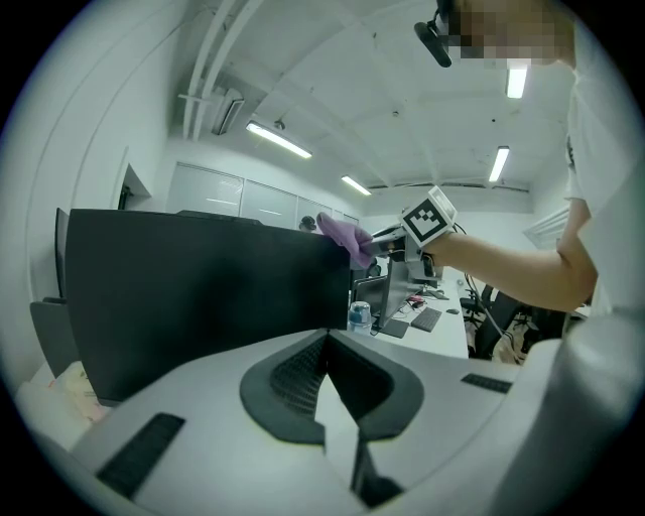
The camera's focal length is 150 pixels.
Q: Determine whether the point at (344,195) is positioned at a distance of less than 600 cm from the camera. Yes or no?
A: yes
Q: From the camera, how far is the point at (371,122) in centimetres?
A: 216 cm
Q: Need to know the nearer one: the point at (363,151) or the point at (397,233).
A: the point at (397,233)
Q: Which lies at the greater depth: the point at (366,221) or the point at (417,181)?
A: the point at (366,221)
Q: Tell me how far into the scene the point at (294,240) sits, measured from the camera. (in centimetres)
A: 27 cm
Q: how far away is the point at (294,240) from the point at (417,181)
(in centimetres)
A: 497 cm
